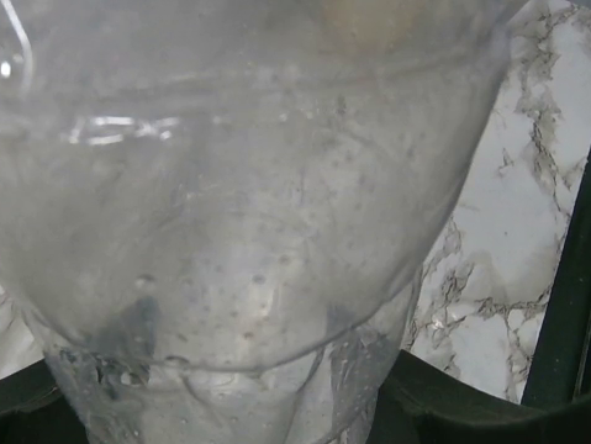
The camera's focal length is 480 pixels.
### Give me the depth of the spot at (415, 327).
31.3 centimetres.

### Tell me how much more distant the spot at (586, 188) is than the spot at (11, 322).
14.4 centimetres.

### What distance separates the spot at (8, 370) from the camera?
25.6 centimetres.

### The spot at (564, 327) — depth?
33.5 centimetres.

